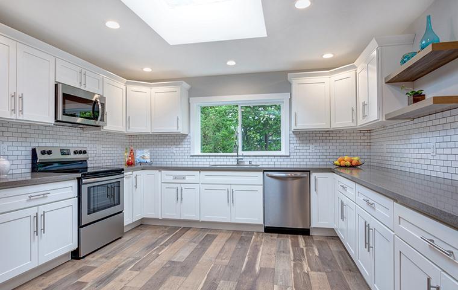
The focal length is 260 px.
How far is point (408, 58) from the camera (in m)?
2.252
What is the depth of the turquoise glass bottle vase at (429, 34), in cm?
197.9
